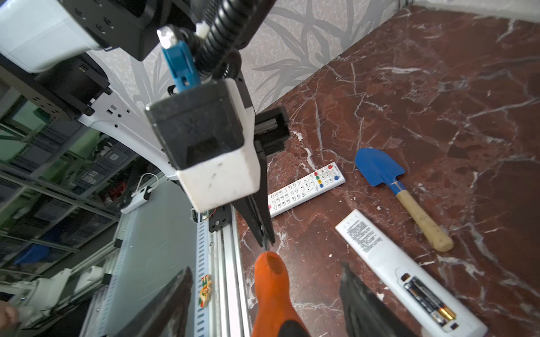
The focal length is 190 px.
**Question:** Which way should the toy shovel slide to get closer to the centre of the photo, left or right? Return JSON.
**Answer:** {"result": "left"}

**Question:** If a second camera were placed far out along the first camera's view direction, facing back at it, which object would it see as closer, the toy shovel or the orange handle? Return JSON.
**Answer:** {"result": "the toy shovel"}

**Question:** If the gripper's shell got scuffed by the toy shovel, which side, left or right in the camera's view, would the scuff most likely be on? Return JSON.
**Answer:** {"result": "right"}

